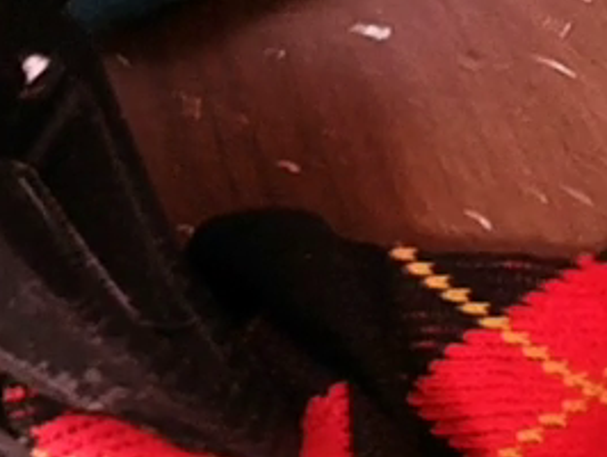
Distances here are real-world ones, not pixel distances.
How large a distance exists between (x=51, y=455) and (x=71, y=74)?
55mm

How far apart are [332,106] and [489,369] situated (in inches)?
2.16

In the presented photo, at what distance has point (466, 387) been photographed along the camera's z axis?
10.0 centimetres

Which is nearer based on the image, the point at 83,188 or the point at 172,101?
the point at 83,188

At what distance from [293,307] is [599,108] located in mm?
54

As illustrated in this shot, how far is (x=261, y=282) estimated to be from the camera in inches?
4.27

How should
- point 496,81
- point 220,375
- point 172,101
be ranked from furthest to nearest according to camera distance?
point 172,101 > point 496,81 > point 220,375

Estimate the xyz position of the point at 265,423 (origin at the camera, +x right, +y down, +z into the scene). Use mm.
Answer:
(-4, 23, 89)

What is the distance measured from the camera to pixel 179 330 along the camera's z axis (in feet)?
0.31

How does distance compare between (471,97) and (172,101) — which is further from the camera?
(172,101)

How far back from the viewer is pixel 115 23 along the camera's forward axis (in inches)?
6.36

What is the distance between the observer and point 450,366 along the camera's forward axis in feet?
0.33

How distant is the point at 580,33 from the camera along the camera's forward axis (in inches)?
4.45

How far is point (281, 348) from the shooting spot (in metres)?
0.10

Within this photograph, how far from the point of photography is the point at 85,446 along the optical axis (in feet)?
0.26

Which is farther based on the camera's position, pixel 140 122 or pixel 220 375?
pixel 140 122

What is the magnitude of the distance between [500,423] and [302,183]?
0.06m

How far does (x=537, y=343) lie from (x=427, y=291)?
18 millimetres

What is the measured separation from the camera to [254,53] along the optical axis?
14.3 centimetres

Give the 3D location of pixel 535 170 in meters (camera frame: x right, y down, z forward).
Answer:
(0.035, -0.008, 0.113)

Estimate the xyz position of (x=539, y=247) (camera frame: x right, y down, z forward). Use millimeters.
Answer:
(35, 3, 110)

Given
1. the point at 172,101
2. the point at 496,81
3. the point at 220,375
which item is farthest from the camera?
the point at 172,101
